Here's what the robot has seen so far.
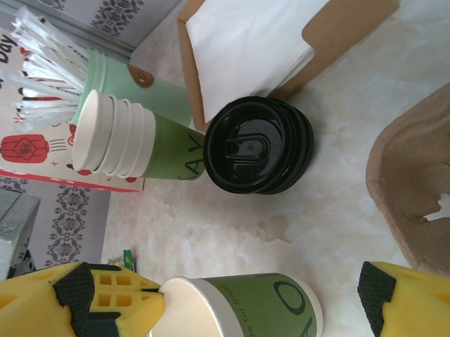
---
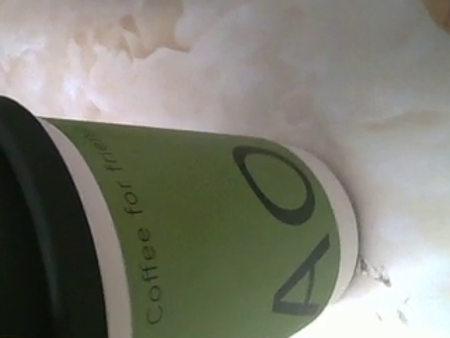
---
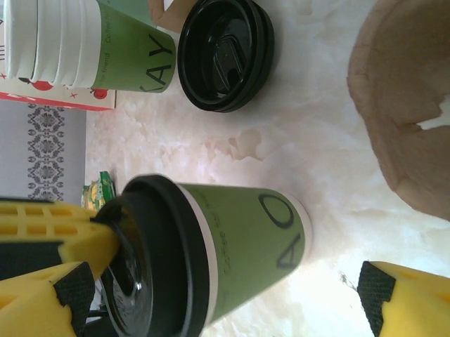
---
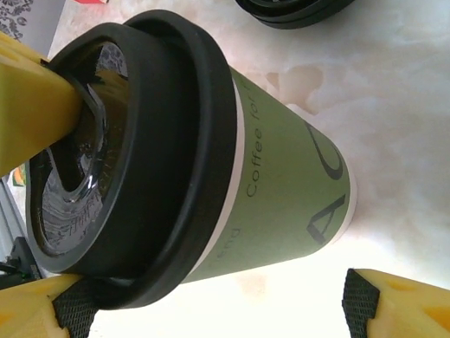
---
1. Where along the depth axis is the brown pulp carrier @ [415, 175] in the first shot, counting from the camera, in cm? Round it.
17
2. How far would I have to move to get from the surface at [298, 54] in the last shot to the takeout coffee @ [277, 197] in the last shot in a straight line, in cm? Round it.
12
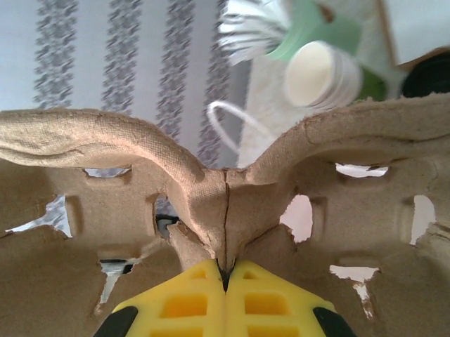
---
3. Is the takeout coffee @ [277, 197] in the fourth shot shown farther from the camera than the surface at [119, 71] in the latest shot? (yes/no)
No
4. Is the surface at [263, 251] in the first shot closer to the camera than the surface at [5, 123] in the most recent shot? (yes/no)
No
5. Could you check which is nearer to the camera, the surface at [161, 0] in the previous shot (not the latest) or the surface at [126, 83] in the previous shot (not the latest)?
surface at [126, 83] in the previous shot (not the latest)
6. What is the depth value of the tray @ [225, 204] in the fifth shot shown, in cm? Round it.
9
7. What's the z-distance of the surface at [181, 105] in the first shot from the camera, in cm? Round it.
43
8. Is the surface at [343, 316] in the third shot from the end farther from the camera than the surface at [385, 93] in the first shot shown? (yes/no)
No
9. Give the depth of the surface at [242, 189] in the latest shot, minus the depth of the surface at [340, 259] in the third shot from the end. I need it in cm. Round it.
-9
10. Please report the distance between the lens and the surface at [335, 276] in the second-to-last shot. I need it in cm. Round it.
16
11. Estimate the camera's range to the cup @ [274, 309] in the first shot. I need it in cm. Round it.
18
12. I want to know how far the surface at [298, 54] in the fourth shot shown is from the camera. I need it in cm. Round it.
20
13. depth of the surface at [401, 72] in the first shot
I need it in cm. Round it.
21
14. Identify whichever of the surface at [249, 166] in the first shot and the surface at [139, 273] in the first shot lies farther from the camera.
surface at [139, 273] in the first shot
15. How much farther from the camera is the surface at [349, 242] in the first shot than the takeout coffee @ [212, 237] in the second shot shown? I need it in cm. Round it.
9
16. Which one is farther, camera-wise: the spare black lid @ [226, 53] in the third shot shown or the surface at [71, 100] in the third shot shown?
surface at [71, 100] in the third shot shown
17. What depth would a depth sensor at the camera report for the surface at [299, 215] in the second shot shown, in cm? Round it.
15
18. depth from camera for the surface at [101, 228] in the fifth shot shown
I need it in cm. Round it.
13
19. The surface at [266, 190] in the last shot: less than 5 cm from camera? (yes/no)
No
